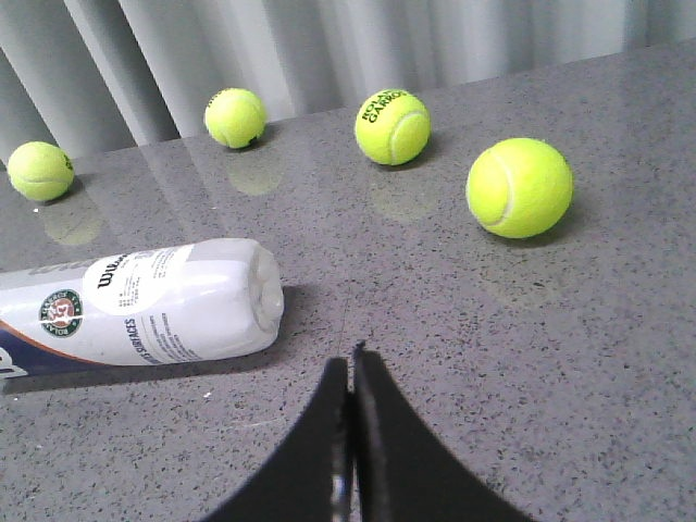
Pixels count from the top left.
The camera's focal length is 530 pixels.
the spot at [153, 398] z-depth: 0.331 m
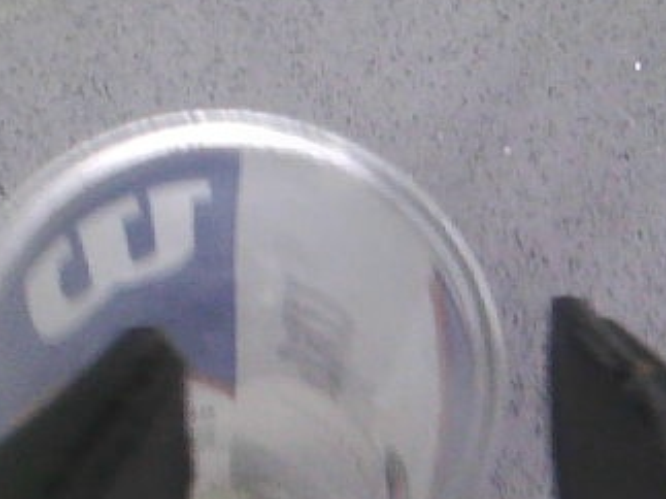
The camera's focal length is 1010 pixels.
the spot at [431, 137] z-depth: 0.395 m
